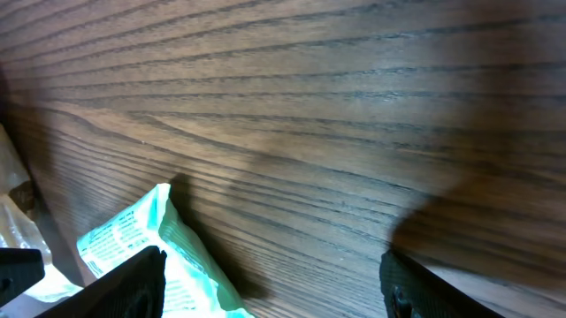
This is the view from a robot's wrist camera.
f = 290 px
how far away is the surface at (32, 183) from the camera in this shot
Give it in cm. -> 23.0 cm
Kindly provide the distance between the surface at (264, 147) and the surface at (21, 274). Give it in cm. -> 17.4 cm
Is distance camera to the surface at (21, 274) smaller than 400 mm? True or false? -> true
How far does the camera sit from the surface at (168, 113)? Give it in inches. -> 4.9 in
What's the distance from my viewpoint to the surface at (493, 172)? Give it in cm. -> 7.6 cm
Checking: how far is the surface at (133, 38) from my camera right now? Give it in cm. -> 11.9 cm
